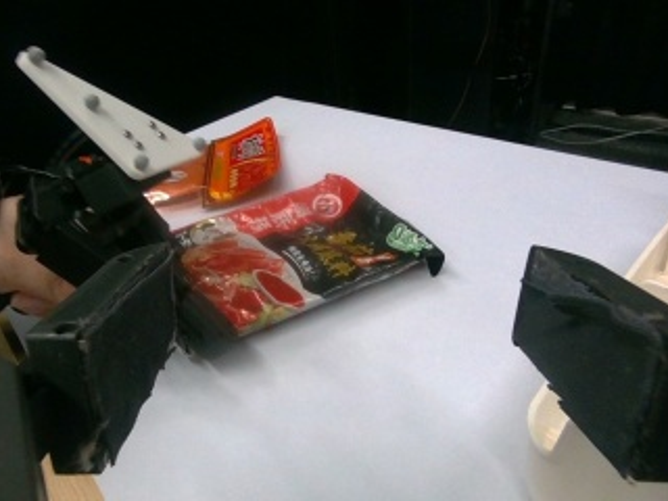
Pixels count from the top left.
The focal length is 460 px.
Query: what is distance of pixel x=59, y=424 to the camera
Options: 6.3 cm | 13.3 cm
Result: 6.3 cm
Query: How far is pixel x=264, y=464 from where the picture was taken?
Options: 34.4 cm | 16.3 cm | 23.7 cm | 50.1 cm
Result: 23.7 cm
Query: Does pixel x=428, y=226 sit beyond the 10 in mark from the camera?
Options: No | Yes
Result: Yes
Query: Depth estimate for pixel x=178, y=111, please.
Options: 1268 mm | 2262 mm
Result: 1268 mm
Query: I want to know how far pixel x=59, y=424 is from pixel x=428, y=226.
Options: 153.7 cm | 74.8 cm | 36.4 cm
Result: 36.4 cm
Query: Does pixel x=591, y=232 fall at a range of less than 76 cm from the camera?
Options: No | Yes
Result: Yes
